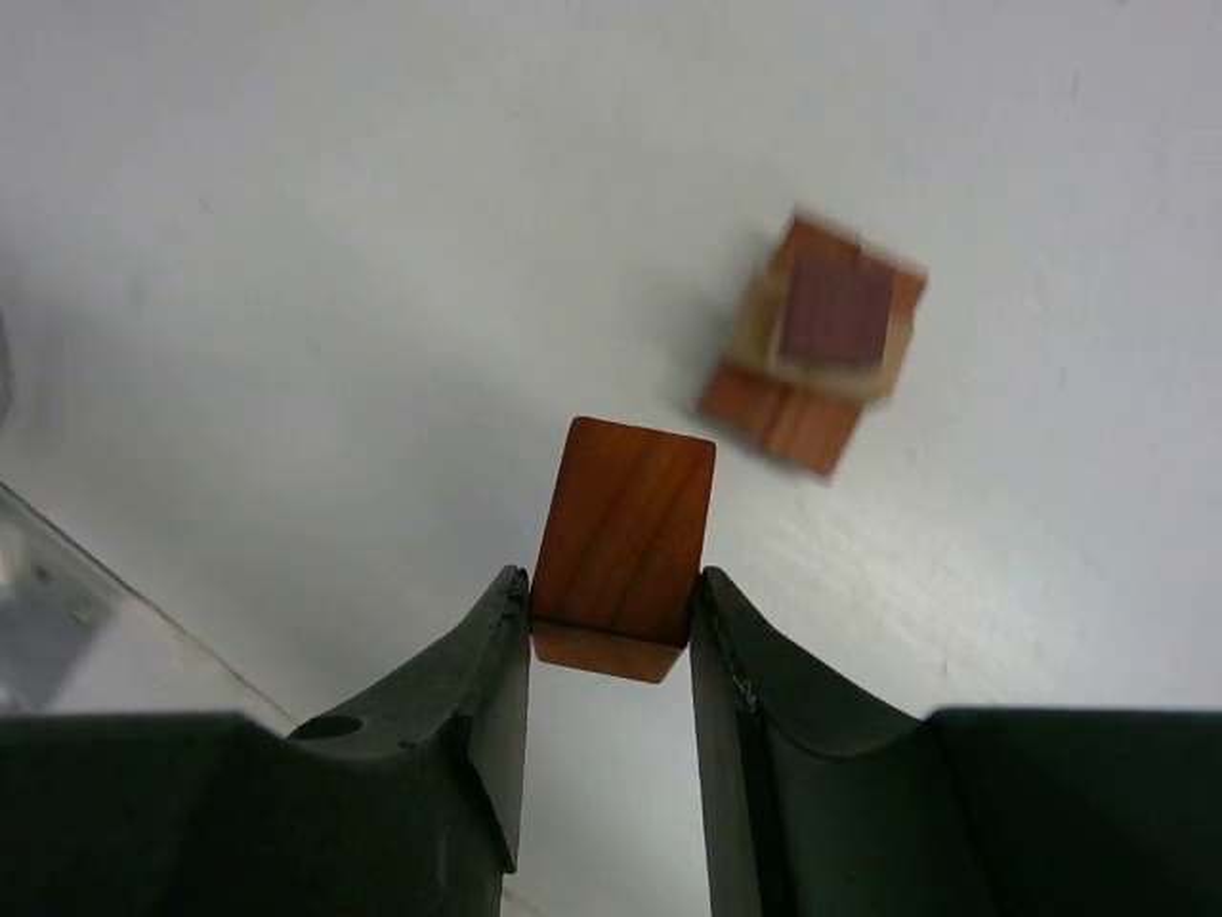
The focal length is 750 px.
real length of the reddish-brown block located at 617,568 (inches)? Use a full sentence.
In the real world, the longest dimension of the reddish-brown block located at 617,568 is about 2.0 in.
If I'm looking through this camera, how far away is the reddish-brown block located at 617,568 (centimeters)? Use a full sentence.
Measured from the camera, the reddish-brown block located at 617,568 is 13.9 cm away.
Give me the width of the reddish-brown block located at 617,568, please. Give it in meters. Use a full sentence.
The estimated width of the reddish-brown block located at 617,568 is 0.029 m.
